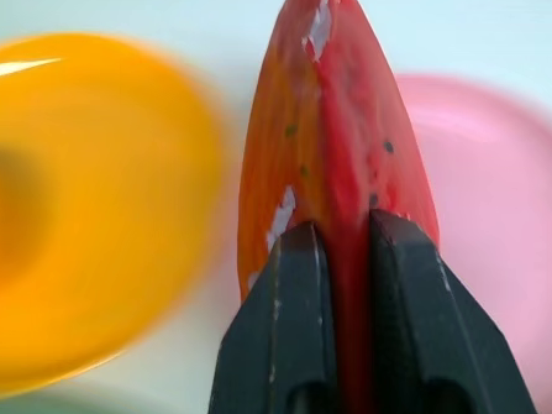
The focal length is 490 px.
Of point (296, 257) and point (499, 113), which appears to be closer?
point (296, 257)

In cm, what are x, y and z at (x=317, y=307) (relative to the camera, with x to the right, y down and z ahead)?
(0.6, 1.4, 6.6)

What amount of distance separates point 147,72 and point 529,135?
0.712 ft

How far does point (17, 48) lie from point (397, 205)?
11.05 inches

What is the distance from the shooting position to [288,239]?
78mm

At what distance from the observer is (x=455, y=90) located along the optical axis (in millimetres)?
268

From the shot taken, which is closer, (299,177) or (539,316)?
(299,177)

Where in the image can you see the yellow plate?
(37, 202)

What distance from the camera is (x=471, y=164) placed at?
0.263 m

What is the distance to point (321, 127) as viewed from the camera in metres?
0.091

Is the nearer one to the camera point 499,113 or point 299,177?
point 299,177

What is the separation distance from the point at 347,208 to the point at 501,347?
1.28 inches

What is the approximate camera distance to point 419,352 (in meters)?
0.061

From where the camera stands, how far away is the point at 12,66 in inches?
11.42

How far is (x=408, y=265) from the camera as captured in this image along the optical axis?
0.071 m

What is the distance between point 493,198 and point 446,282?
20.7cm

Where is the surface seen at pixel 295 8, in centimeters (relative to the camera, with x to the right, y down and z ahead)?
(0.5, -4.8, 11.6)

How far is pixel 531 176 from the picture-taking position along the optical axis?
0.253 m
